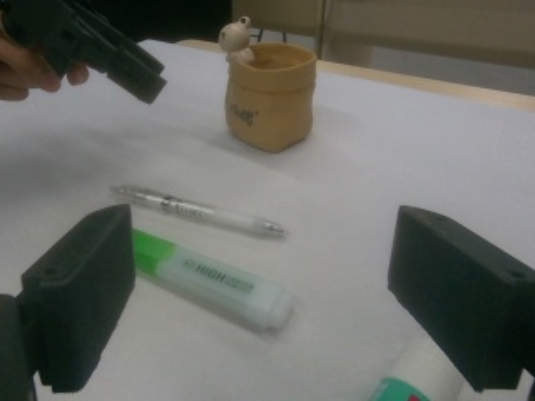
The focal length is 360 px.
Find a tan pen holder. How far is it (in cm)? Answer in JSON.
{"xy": [271, 81], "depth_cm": 28.9}
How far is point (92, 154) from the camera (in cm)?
35.4
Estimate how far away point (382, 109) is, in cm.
38.6
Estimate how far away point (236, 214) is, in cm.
26.0
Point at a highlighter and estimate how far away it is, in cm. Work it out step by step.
Location: (234, 291)
Opposite edges: (200, 299), (216, 261)
Span in pixels = √((216 − 200)² + (299 − 261)²) = 41 px
Physical span ≈ 2.4 cm
Distance = focal length × physical span ÷ span in pixels = 360 × 2.4 ÷ 41 = 21.1 cm
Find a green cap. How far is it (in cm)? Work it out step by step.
Location: (154, 249)
Opposite edges: (142, 269), (155, 237)
Span in pixels = √((155 − 142)² + (269 − 237)²) = 35 px
Physical span ≈ 2.2 cm
Distance = focal length × physical span ÷ span in pixels = 360 × 2.2 ÷ 35 = 22.6 cm
